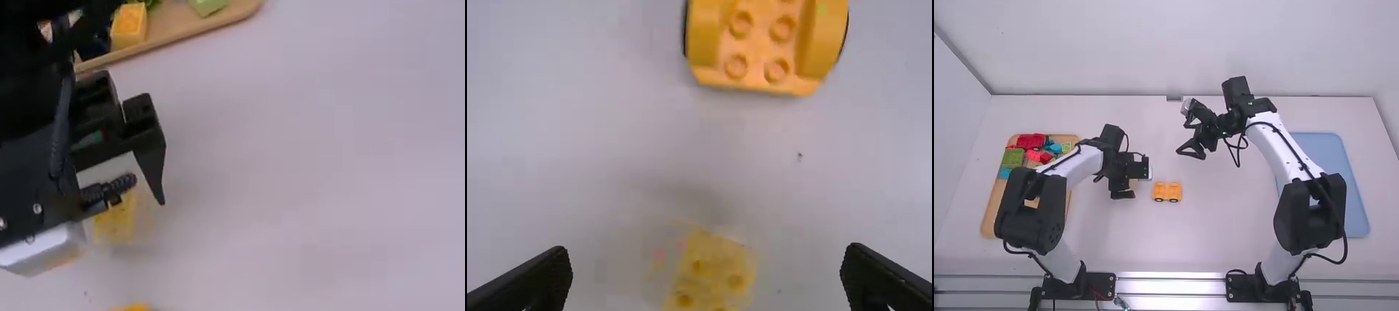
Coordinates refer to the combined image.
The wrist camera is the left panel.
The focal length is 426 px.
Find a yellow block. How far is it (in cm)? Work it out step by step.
Location: (130, 28)
Endpoints: (111, 26), (146, 26)
Span in the image = 146 − 111 = 35 px
Real span ≈ 3.8 cm
Distance = focal length × real span ÷ span in the image = 426 × 3.8 ÷ 35 = 46.3 cm
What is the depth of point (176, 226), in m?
0.363
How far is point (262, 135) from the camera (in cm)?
38.7
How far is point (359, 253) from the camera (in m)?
0.322
